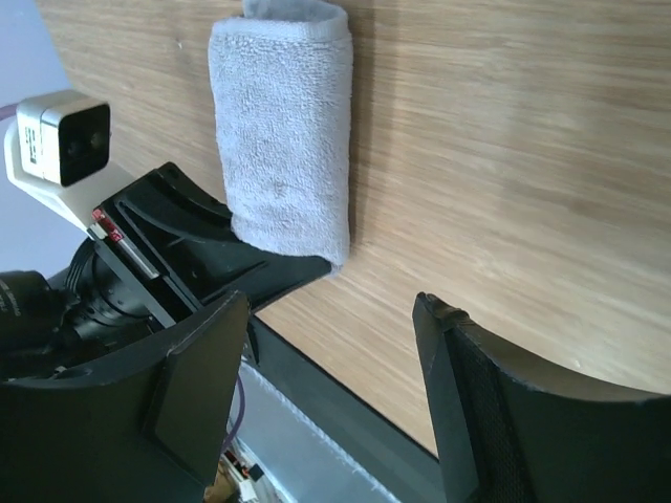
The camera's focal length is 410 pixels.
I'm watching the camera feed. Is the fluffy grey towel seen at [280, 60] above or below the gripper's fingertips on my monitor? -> The fluffy grey towel seen at [280, 60] appears above the gripper's fingertips in the frame.
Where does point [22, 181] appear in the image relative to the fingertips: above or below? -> In the image, point [22, 181] is above the fingertips.
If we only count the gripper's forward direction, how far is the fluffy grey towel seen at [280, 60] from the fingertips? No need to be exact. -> Counting only the direction the gripper points, the fluffy grey towel seen at [280, 60] is ahead of the jaw tips by 9 cm.
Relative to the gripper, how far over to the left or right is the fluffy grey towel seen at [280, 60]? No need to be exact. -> In the left-right direction, the fluffy grey towel seen at [280, 60] is displaced from the claw by 2 cm left.
